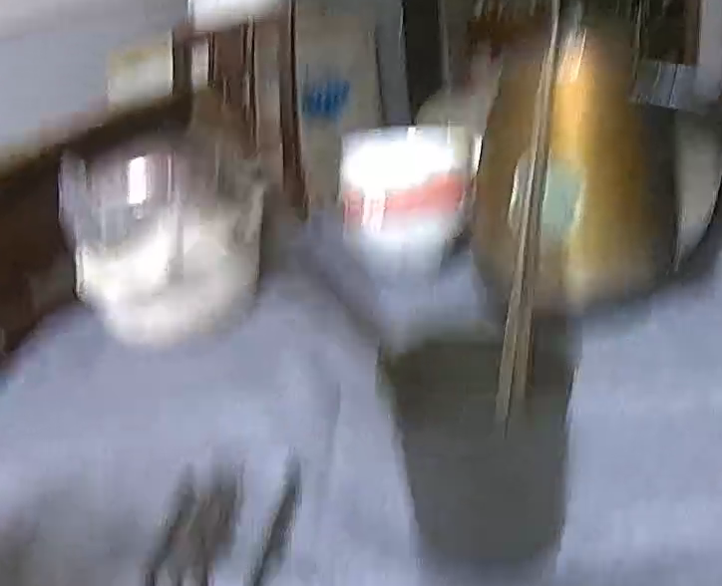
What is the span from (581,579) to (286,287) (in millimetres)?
406

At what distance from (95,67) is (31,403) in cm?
179.6

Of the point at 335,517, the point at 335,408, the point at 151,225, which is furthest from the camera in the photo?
the point at 151,225

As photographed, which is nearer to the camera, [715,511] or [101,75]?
[715,511]

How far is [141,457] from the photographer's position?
392mm

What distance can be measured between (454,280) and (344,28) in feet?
6.69

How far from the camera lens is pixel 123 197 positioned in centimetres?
47.6

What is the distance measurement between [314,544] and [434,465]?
0.304 ft

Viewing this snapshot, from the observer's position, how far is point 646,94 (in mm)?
388

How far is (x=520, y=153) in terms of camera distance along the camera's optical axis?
420mm

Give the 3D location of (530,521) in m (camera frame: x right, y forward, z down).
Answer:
(0.073, 0.247, 0.099)

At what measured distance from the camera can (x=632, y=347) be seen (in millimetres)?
401

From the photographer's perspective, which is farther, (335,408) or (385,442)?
(335,408)

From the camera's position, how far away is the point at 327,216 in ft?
2.47

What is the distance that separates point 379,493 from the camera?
0.32 metres

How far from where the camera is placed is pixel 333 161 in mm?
2294

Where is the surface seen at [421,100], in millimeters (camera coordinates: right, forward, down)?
(256, 3070, -1005)

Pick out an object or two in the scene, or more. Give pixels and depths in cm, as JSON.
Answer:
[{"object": "plastic-covered white pot", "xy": [161, 250], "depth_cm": 47.9}, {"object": "brass kettle", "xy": [579, 160], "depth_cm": 39.7}]
